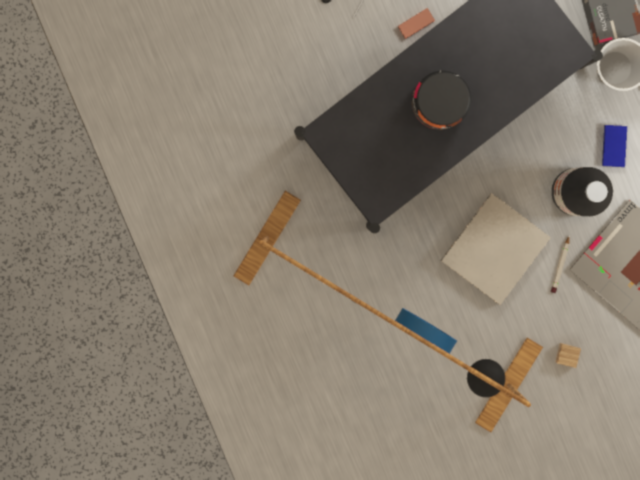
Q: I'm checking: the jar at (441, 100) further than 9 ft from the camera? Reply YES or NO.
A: YES
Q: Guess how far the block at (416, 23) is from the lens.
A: 12.4 ft
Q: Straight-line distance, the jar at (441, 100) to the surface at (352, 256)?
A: 1.5 ft
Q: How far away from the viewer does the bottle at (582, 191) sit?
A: 11.6 ft
